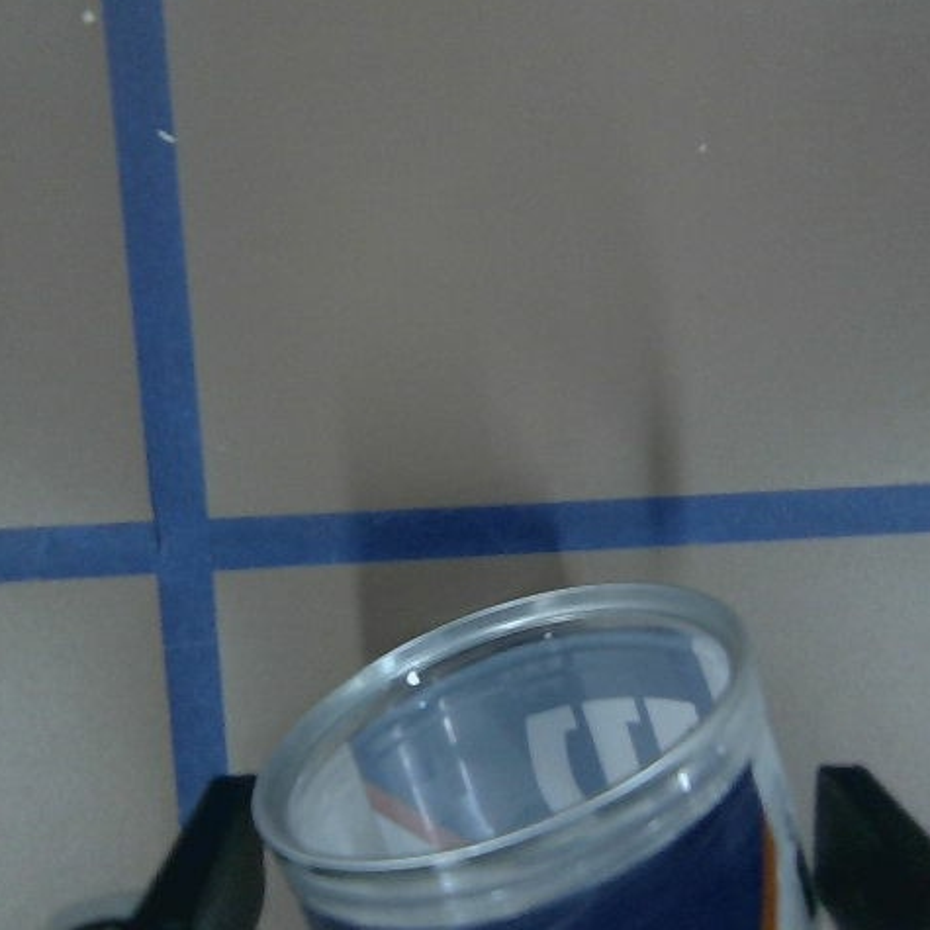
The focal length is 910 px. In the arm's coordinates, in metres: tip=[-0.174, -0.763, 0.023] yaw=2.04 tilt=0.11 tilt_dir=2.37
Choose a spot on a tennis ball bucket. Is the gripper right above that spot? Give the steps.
Tennis ball bucket: pixel (553, 762)
Going straight down, the gripper lands at: (531, 790)
Offset right in the image: about 0.004 m
Offset up in the image: about 0.005 m
Image right, in the arm's axes = (cos(yaw), sin(yaw)) = (cos(2.04), sin(2.04)) = (-0.452, 0.892)
Image up, in the arm's axes = (-sin(yaw), cos(yaw)) = (-0.892, -0.452)
Move = offset right * image right + offset up * image up = 0.004 * (-0.452, 0.892) + 0.005 * (-0.892, -0.452) = (-0.006, 0.001) m
Target = tip + move = (-0.174, -0.763) + (-0.006, 0.001) = (-0.180, -0.762) m
Length of the move = sqrt((-0.006)^2 + 0.001^2) = 0.006 m
Lined up (within 0.02 m)? 0.006 < 0.02, so yes
